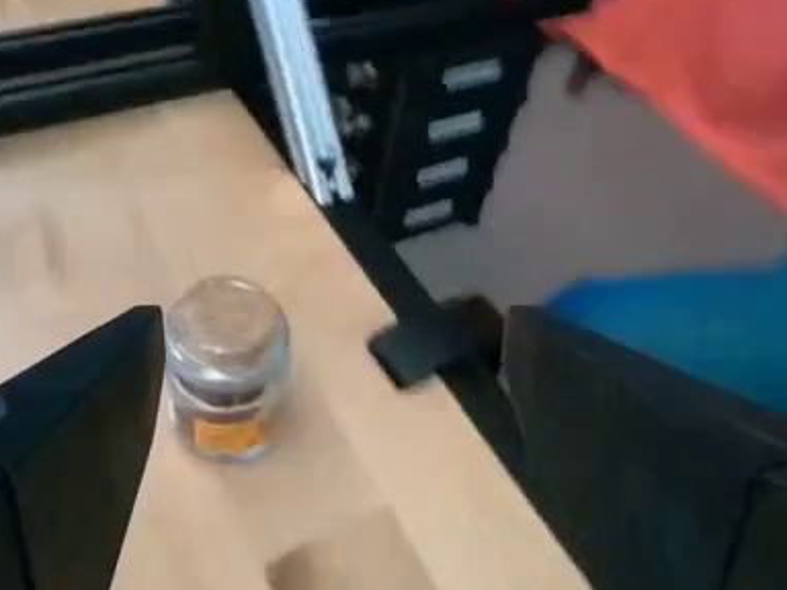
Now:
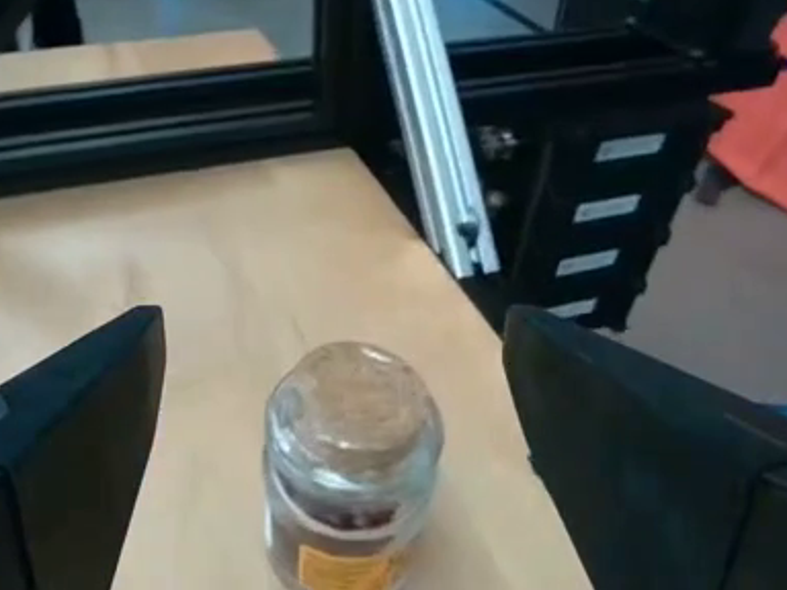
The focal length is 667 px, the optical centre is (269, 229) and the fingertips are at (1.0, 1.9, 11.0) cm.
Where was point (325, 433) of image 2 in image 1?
[205, 344]
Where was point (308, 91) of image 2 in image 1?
[189, 36]
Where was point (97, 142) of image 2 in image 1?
[2, 98]
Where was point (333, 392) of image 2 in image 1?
[208, 314]
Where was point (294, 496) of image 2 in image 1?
[187, 388]
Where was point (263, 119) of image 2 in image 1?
[151, 68]
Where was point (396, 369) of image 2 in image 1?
[254, 294]
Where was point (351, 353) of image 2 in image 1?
[222, 285]
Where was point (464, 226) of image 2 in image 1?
[322, 160]
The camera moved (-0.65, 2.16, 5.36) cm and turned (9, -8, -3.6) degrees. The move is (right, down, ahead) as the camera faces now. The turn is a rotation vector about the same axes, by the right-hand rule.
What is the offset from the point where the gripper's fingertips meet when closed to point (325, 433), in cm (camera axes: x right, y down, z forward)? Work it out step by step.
Match in image 1: (205, 344)
Lens distortion: small
With the camera's turn undone = (205, 344) rotated by (-9, 8, 3.6) degrees = (287, 454)
Parallax in x = 287 - 325 = -38 px
Pixels from centre = 287 - 269 = 18 px
Depth = (focal length * move right - pixels from centre * move ahead) / parallax = (667 * (-0.65) - 18 * 5.36) / (-38) = (-433.55 - 96.48) / (-38) = -530.03 / (-38) = 13.9 cm
Right of the camera = (x - centre x) * depth / focal length = (325 - 269) * 13.9 / 667 = 1.2 cm
Down from the camera = (y - centre y) * depth / focal length = (433 - 229) * 13.9 / 667 = 4.3 cm
From the fingertips = (right, down, depth) - fingertips = (1.2, 4.3, 13.9) - (1.0, 1.9, 11.0) = (0.2, 2.4, 2.9) cm
Is that point where the fingertips would close? no
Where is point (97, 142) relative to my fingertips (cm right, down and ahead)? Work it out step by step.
Match in image 1: (2, 98)
Lens distortion: small
With the camera's turn undone = (2, 98) rotated by (-9, 8, 3.6) degrees = (114, 195)
Parallax in y = 195 - 142 = 53 px
Pixels from centre = 195 - 229 = -34 px
Depth = (focal length * move down - pixels from centre * move ahead) / parallax = (667 * 2.16 - (-34) * 5.36) / 53 = (1440.72 - (-182.24)) / 53 = 1622.96 / 53 = 30.6 cm
Right of the camera = (x - centre x) * depth / focal length = (97 - 269) * 30.6 / 667 = -7.9 cm
Down from the camera = (y - centre y) * depth / focal length = (142 - 229) * 30.6 / 667 = -4.0 cm
From the fingertips = (right, down, depth) - fingertips = (-7.9, -4.0, 30.6) - (1.0, 1.9, 11.0) = (-8.9, -5.9, 19.6) cm
Is that point where the fingertips would close? no
